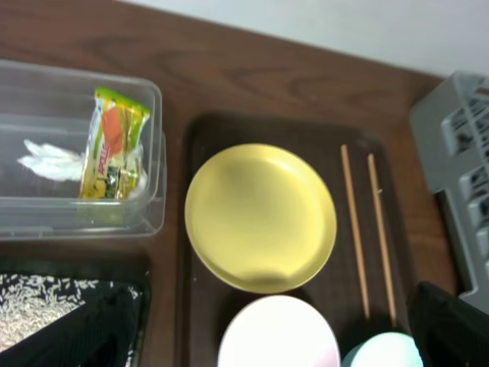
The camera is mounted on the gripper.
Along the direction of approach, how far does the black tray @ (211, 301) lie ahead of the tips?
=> The black tray @ (211, 301) is 0.192m ahead.
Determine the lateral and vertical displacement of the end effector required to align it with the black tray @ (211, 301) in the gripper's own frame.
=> Shift 0.062m left and 0.196m down.
